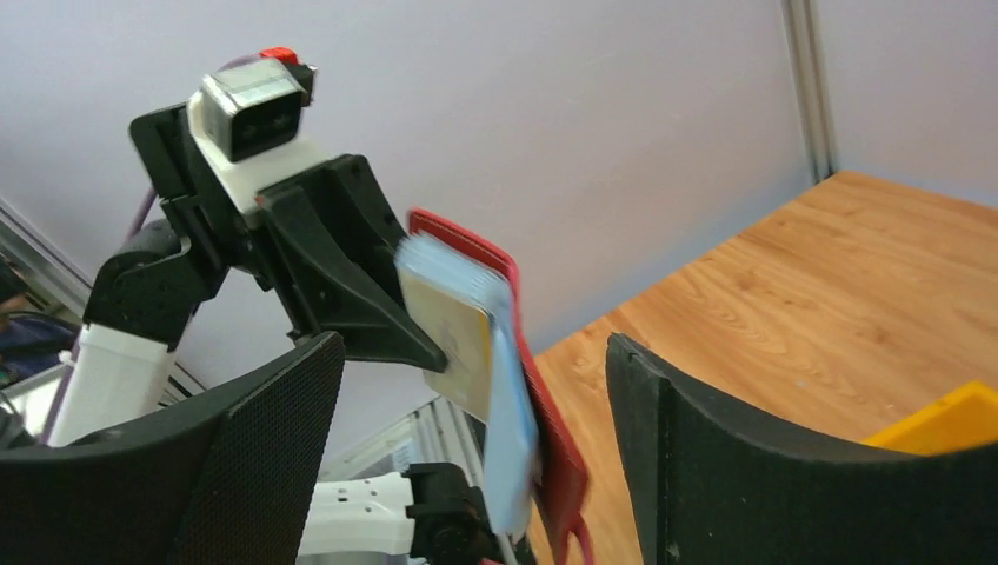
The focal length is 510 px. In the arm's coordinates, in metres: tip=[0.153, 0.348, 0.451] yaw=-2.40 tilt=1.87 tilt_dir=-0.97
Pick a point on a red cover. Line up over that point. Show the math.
Red cover: pixel (559, 491)
Where the gripper would land: (558, 487)
Offset right in the image ≈ 0.000 m
Offset up in the image ≈ 0.000 m
Image right, in the arm's axes = (cos(yaw), sin(yaw)) = (cos(-2.40), sin(-2.40)) = (-0.737, -0.675)
Image up, in the arm's axes = (-sin(yaw), cos(yaw)) = (0.675, -0.737)
Move = offset right × image right + offset up × image up = 0.000 × (-0.737, -0.675) + 0.000 × (0.675, -0.737) = (0.000, 0.000) m
Goal = tip + move = (0.153, 0.348) + (0.000, 0.000) = (0.153, 0.348) m
Distance to move = √(0.000² + 0.000²) = 0.000 m
Already lined up (within 0.02 m)? 0.000 < 0.02, so yes
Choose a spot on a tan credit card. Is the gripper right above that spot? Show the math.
Tan credit card: pixel (452, 320)
Where the gripper would land: (558, 487)
Offset right in the image ≈ -0.029 m
Offset up in the image ≈ 0.070 m
Image right, in the arm's axes = (cos(yaw), sin(yaw)) = (cos(-2.40), sin(-2.40)) = (-0.737, -0.675)
Image up, in the arm's axes = (-sin(yaw), cos(yaw)) = (0.675, -0.737)
Move = offset right × image right + offset up × image up = -0.029 × (-0.737, -0.675) + 0.070 × (0.675, -0.737) = (0.069, -0.032) m
Goal = tip + move = (0.153, 0.348) + (0.069, -0.032) = (0.222, 0.316) m
Distance to move = √(0.069² + (-0.032)²) = 0.076 m
Lined up (within 0.02 m)? 0.076 ≥ 0.02, so no
